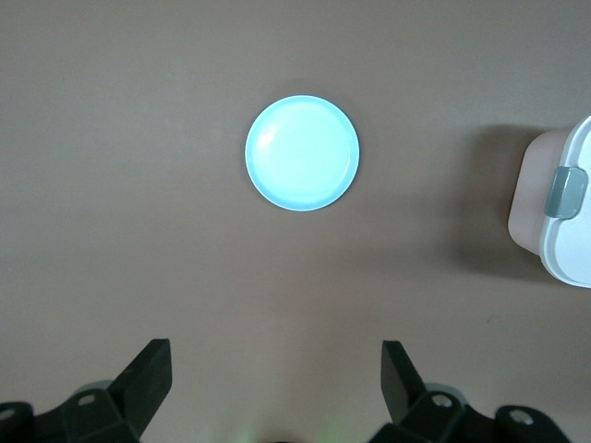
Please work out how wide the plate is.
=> Roughly 18.3 cm.
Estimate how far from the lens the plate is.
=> Roughly 58.7 cm.
